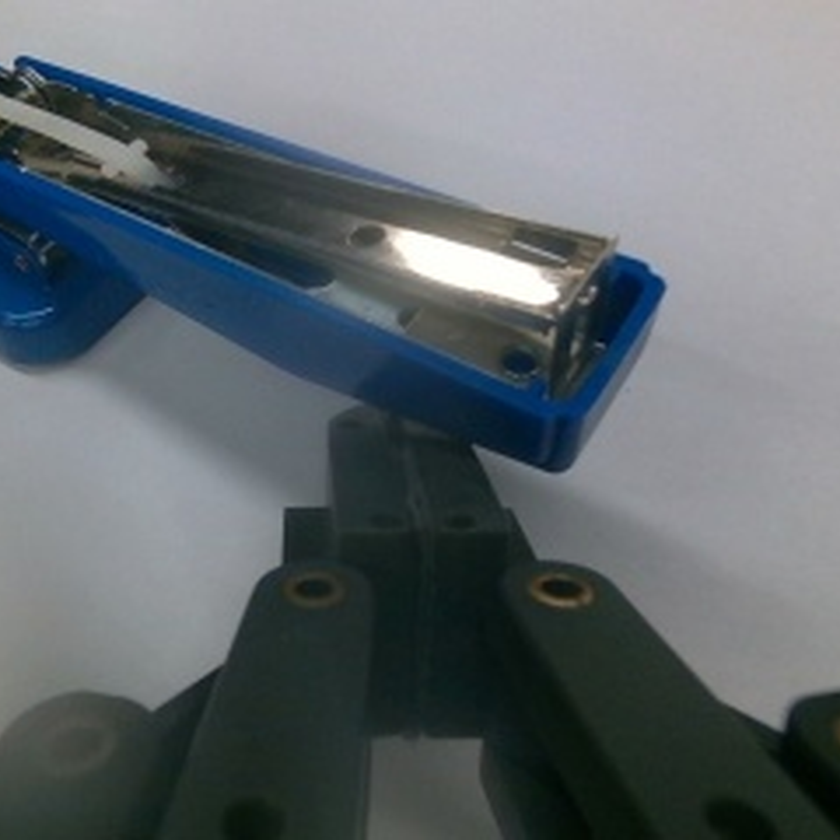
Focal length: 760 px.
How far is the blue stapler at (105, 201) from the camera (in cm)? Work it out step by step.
Actual size ≈ 4.6 cm
Endpoints: (53, 361), (141, 95)
Size in pixels = √((141 − 53)² + (361 − 95)²) = 280 px
Depth = focal length × actual size ÷ size in pixels = 760 × 4.6 ÷ 280 = 12.5 cm
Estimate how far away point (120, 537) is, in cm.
11.6
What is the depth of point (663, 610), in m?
0.106
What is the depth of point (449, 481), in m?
0.081
